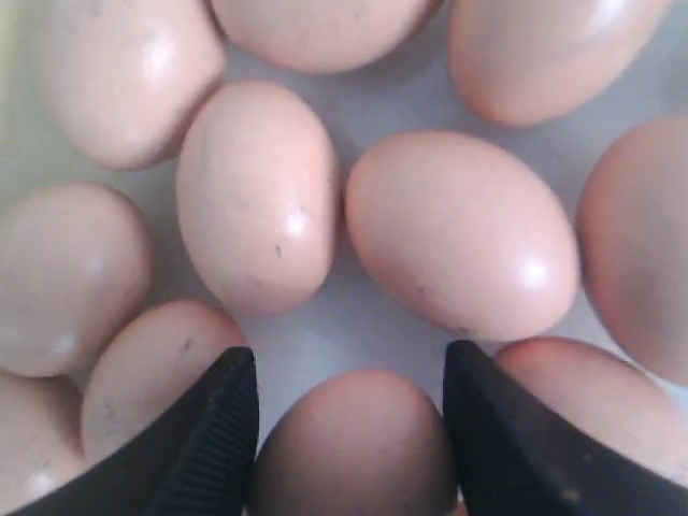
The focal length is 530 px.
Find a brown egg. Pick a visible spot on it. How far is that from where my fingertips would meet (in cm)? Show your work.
Where the fingertips would meet: at (349, 385), depth ≈ 12.0 cm
Brown egg: at (75, 242), depth ≈ 13.6 cm
Forward = object depth − fingertip depth = 13.6 − 12.0 = 1.6 cm
Right of the fingertips ≈ -6.9 cm
Down from the fingertips ≈ -3.2 cm
Straight-line distance = √(forward² + right² + down²) = √(1.6² + (-6.9)² + (-3.2)²) = 7.8 cm
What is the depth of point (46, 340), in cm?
13.7
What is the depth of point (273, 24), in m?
0.112
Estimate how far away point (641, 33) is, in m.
0.109
